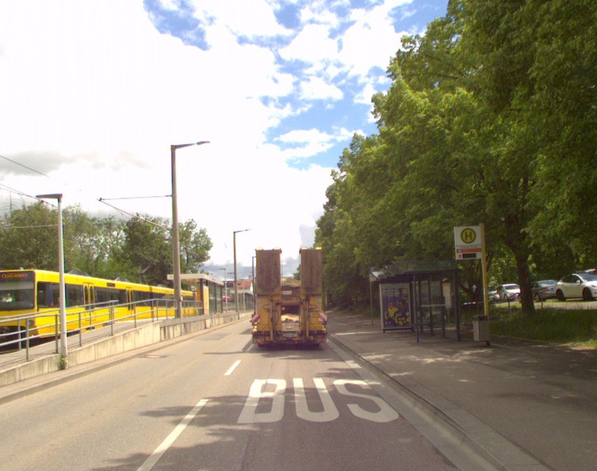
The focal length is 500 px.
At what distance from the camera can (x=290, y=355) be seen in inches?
592

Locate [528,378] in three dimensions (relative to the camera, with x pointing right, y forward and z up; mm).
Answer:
(3802, 8239, -2358)

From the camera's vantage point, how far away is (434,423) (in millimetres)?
6191

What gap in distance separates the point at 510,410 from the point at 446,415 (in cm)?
82

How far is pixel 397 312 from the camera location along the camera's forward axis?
22.3 m

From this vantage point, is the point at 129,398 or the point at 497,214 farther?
the point at 497,214

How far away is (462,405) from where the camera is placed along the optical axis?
21.1ft

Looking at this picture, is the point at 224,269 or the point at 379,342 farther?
the point at 224,269

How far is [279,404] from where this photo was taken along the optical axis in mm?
7481

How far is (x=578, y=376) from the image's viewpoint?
833 cm

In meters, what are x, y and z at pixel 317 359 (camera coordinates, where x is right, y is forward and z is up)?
(0.51, 13.98, -3.50)

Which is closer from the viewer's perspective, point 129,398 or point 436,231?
point 129,398

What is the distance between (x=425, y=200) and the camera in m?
19.4

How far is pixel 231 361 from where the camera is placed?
13586 mm

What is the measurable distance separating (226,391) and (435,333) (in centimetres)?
1271

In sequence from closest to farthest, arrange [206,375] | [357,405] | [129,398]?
[357,405] → [129,398] → [206,375]

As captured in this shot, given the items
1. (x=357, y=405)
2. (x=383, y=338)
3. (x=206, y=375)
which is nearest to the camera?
(x=357, y=405)

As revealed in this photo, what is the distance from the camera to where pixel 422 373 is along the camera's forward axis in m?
9.31

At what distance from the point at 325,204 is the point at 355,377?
3668 cm

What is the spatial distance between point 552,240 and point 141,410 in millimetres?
6636

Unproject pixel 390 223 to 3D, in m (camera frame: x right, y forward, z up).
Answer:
(3.51, 19.79, 0.36)

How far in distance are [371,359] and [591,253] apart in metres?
8.24

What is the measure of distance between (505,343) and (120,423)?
1158cm
